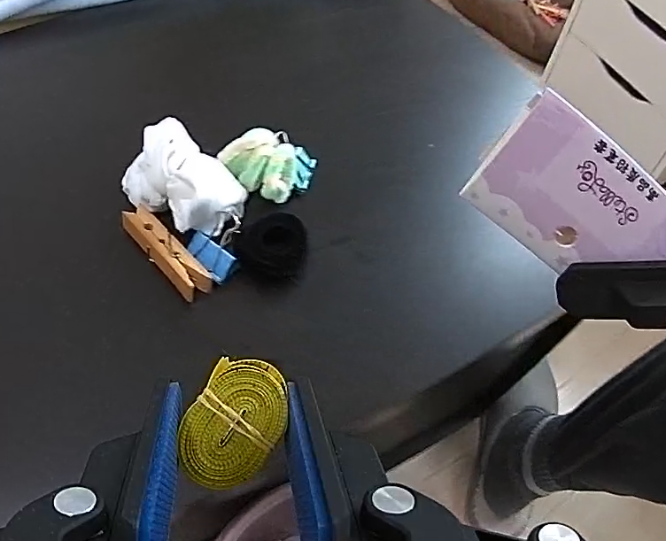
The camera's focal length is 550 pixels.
What's the depth to point (623, 264) (centimetres)? Tell me briefly.
Roughly 14.2 cm.
Are the camera and point (412, 467) separated by more than 30 cm? Write 1 for yes and 0 for no.
1
Which is the more distant of point (53, 536) and point (365, 53)? Tell me briefly.
Point (365, 53) is the more distant one.
When you look at this picture and think about how far things are from the camera, which would you say is nearer, point (250, 102) or point (329, 20)? Tell me briefly.
Point (250, 102) is closest.
How far does the camera sit from point (97, 449) (centimetres)? Tell me briefly.
Roughly 9.1 cm.
